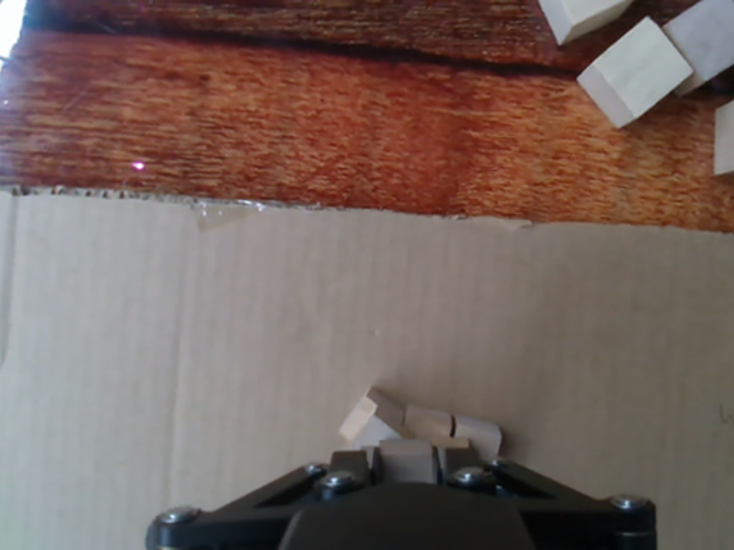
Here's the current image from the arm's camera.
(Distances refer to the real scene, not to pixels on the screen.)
point-to-point distance point (167, 401)–point (314, 434): 7 cm.
camera-to-point (150, 376) distance: 32 cm.
point (546, 304) / point (135, 222) distance: 19 cm.
